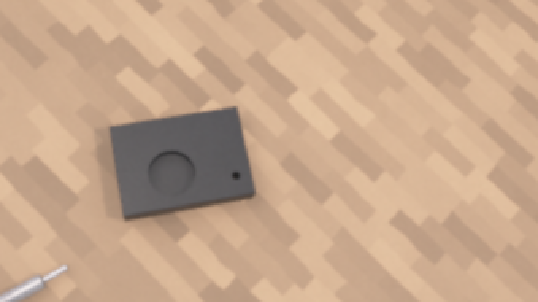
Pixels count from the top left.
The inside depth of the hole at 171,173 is 8 millimetres.
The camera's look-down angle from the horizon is 71 degrees.
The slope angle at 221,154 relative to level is 0 degrees.
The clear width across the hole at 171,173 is 32 millimetres.
